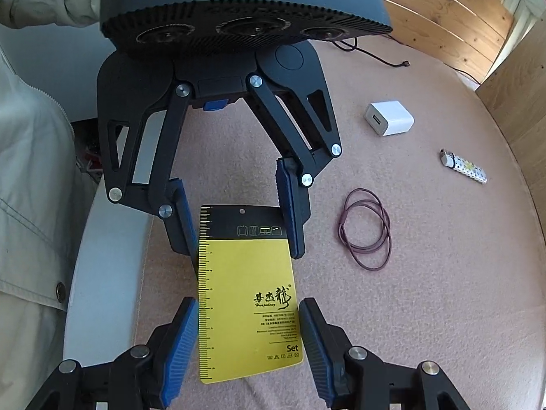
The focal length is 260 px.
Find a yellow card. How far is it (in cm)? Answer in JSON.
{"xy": [246, 282], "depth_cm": 12.6}
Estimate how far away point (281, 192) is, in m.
0.14
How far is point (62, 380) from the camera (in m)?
0.05
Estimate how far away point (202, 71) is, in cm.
9.4
